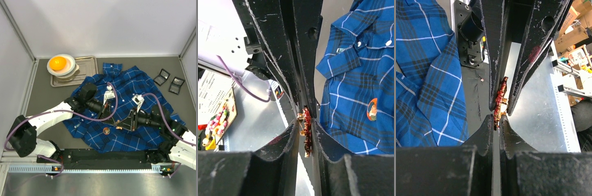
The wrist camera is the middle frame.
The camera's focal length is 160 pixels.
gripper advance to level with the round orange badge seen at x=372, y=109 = 10 centimeters
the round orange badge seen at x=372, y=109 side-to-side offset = right 13 centimeters
